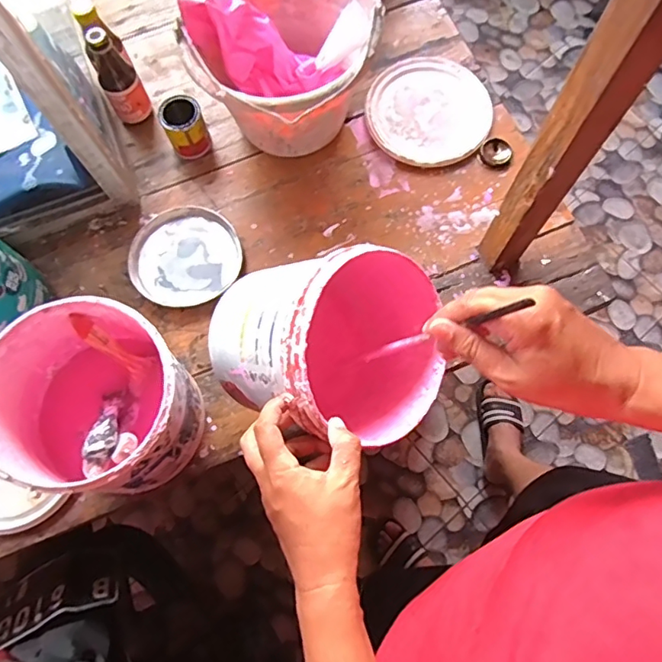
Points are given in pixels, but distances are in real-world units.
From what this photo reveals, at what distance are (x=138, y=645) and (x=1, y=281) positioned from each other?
68.5 cm

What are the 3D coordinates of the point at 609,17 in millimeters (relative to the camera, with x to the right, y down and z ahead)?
(189, -213, 361)

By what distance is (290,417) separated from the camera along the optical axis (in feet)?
1.51

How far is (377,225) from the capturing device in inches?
28.94

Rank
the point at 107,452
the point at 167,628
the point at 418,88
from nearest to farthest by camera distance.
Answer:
1. the point at 107,452
2. the point at 418,88
3. the point at 167,628

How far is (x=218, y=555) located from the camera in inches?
52.34

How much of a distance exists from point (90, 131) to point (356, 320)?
1.263 feet

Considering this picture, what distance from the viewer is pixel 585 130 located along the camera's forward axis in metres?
0.45

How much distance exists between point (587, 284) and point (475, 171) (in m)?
0.22

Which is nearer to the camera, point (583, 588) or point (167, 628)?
point (583, 588)

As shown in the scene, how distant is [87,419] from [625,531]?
1.851 feet

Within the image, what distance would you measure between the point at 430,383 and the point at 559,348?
0.644 ft

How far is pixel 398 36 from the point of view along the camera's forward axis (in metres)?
0.83

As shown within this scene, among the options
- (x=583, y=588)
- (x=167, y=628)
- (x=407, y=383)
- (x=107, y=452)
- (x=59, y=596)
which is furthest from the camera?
(x=167, y=628)

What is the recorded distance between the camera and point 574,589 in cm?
32.8

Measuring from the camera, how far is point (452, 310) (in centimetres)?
37.2

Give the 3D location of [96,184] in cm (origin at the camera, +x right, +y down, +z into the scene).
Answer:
(-30.5, -19.0, 68.9)

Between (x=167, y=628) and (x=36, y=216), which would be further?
(x=167, y=628)

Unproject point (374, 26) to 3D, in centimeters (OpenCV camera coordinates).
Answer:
(5.3, -36.7, 64.2)

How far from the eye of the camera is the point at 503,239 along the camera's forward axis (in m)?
0.63

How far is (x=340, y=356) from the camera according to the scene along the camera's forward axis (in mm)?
612

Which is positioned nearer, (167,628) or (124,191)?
(124,191)

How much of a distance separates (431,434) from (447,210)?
772 millimetres
